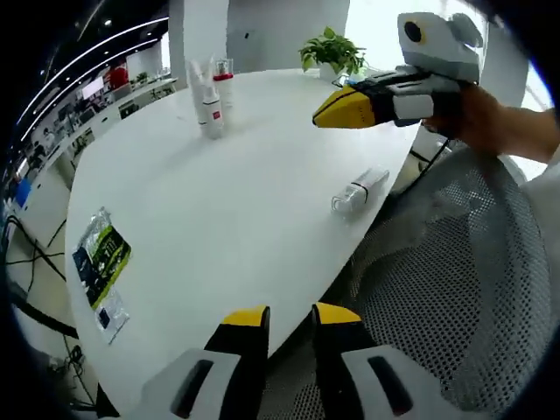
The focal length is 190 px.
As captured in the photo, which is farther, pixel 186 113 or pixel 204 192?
pixel 186 113

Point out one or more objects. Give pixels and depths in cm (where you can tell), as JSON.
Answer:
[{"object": "red-collared pump bottle", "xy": [225, 90], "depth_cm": 28.9}, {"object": "white table", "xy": [236, 201], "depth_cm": 23.2}, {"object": "clear bottle", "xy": [359, 190]}, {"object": "potted plant", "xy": [331, 52]}, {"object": "mesh chair", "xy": [455, 289]}, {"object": "white tube", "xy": [205, 99], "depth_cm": 26.3}]

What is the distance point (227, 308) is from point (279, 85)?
0.86m

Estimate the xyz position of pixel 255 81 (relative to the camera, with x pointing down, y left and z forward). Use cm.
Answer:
(-69.5, 16.3, 72.0)

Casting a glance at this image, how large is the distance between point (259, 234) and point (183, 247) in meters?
0.09

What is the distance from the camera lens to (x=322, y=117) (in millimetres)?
117

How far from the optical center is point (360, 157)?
0.32 metres

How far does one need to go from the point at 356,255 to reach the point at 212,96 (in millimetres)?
355

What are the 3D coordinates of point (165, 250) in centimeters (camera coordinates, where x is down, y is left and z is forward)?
(3.5, 14.7, 18.4)

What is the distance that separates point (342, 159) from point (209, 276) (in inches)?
10.88

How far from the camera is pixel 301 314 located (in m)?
0.15

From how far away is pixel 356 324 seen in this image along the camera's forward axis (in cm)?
7.4

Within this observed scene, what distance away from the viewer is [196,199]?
0.23m

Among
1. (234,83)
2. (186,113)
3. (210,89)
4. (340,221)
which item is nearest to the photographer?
(340,221)

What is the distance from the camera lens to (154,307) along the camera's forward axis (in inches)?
5.61

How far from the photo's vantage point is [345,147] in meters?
0.33

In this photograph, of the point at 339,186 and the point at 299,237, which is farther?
the point at 339,186

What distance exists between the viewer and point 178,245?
7.45 inches
